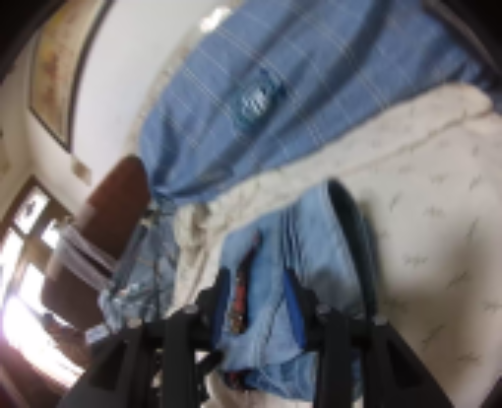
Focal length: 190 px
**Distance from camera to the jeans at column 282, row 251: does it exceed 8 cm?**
Yes

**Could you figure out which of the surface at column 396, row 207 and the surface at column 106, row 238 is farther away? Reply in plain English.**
Of the two, the surface at column 396, row 207 and the surface at column 106, row 238, the farther is the surface at column 106, row 238.

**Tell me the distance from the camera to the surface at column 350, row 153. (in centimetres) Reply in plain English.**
The range from the camera to the surface at column 350, row 153 is 28.6 cm.

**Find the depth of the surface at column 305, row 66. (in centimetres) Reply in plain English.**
The surface at column 305, row 66 lies at roughly 28.8 cm from the camera.

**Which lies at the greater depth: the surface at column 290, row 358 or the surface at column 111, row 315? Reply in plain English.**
Of the two, the surface at column 290, row 358 and the surface at column 111, row 315, the farther is the surface at column 111, row 315.

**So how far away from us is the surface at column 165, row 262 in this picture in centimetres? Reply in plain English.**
The depth of the surface at column 165, row 262 is 49.8 cm.

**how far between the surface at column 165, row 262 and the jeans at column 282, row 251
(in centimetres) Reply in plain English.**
The distance from the surface at column 165, row 262 to the jeans at column 282, row 251 is 43.3 cm.

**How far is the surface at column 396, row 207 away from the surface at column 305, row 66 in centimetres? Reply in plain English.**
The segment joining the surface at column 396, row 207 and the surface at column 305, row 66 has a length of 32.4 cm.

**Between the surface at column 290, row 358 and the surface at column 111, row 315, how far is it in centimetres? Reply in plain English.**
Measured point to point, the surface at column 111, row 315 and the surface at column 290, row 358 are 56.4 cm apart.

